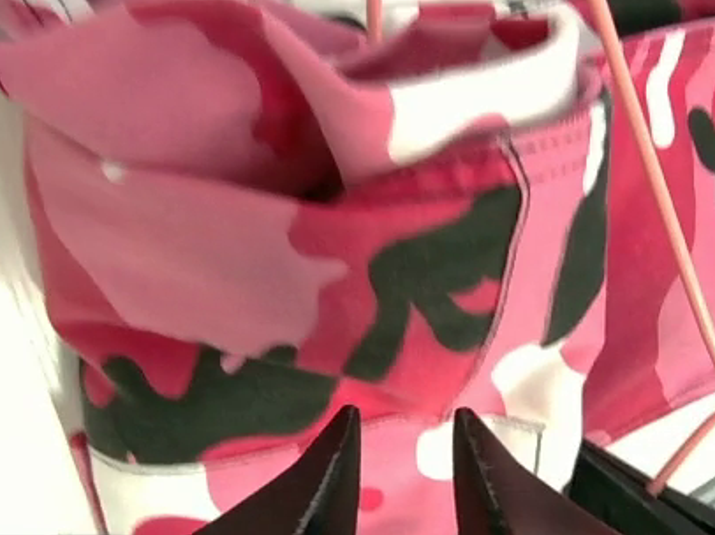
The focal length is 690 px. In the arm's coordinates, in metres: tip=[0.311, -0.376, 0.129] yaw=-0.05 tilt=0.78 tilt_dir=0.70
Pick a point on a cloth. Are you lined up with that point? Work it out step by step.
Cloth: at (298, 222)
Where the gripper would land if it went straight down: (325, 373)
Offset right in the picture ~ -0.016 m
Offset up in the picture ~ 0.044 m
Picture right, in the arm's axes = (cos(yaw), sin(yaw)) = (cos(-0.05), sin(-0.05)) = (0.999, -0.050)
Picture up, in the arm's axes = (-sin(yaw), cos(yaw)) = (0.050, 0.999)
Move = offset right * picture right + offset up * picture up = -0.016 * (0.999, -0.050) + 0.044 * (0.050, 0.999) = (-0.014, 0.045) m
Goal = tip + move = (0.311, -0.376) + (-0.014, 0.045) = (0.297, -0.331) m
Distance to move = sqrt((-0.014)**2 + 0.045**2) = 0.047 m
Lined up (within 0.02 m)? 0.047 >= 0.02, so no
